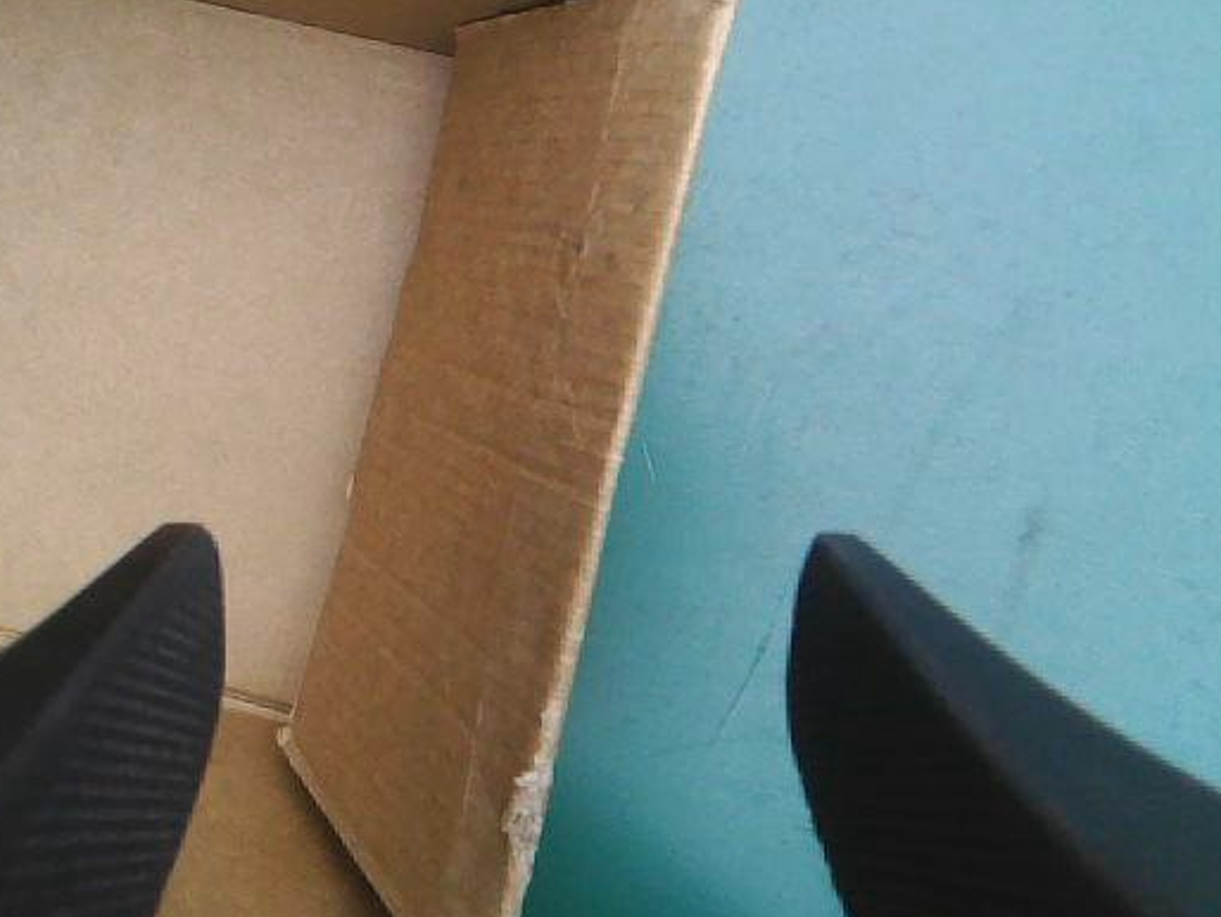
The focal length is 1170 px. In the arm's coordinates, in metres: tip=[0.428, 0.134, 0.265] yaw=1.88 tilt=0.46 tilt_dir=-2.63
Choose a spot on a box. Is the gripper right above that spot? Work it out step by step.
Box: at (229, 191)
Where the gripper would land: (561, 493)
Error right in the image ≈ -0.088 m
Error up in the image ≈ 0.076 m
Image right, in the arm's axes = (cos(yaw), sin(yaw)) = (cos(1.88), sin(1.88)) = (-0.304, 0.953)
Image up, in the arm's axes = (-sin(yaw), cos(yaw)) = (-0.953, -0.304)
Move = error right * image right + error up * image up = -0.088 * (-0.304, 0.953) + 0.076 * (-0.953, -0.304) = (-0.046, -0.107) m
Target = tip + move = (0.428, 0.134) + (-0.046, -0.107) = (0.382, 0.027) m
Length of the move = sqrt((-0.046)^2 + (-0.107)^2) = 0.116 m
Lined up (within 0.02 m)? 0.116 >= 0.02, so no
